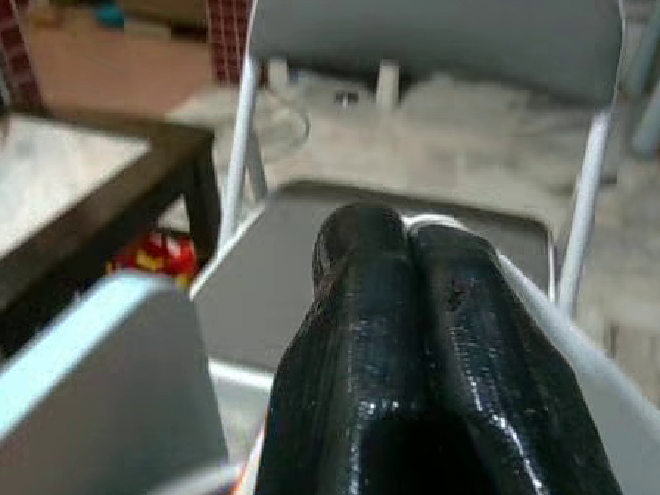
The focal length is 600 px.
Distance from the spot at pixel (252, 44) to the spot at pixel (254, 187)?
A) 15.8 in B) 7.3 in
B
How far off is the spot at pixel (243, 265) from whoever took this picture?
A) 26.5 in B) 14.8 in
A
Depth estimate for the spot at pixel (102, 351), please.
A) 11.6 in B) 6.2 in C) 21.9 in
A
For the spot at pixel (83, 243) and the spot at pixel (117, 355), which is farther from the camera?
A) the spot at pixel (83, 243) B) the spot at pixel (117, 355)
A
